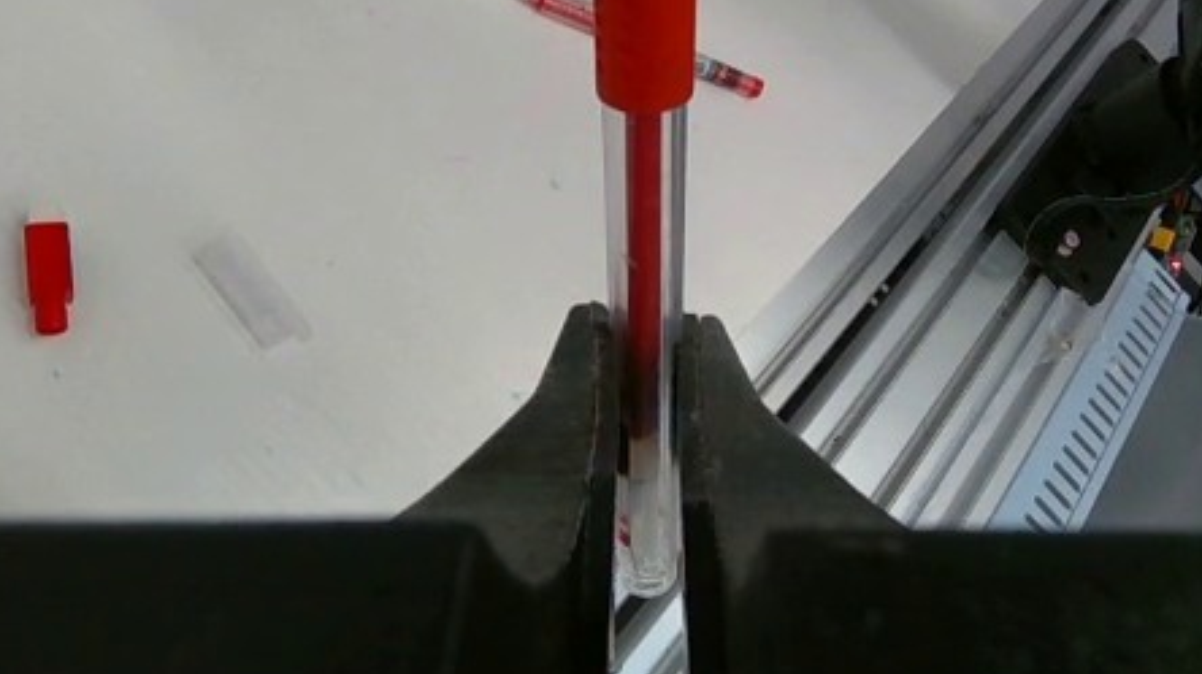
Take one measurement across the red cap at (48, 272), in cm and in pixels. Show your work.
Actual size ~ 3.4 cm
Endpoints: (48, 223), (48, 334)
Apparent size = 334 - 223 = 111 px
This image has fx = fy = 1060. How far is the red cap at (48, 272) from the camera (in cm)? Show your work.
Distance = focal length * actual size / apparent size = 1060 * 3.4 / 111 = 32.5 cm
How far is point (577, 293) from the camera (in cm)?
40.9
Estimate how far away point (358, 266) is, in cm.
37.3
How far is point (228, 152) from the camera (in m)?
0.370
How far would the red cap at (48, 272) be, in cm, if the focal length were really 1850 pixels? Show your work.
Distance = focal length * actual size / apparent size = 1850 * 3.4 / 111 = 56.7 cm
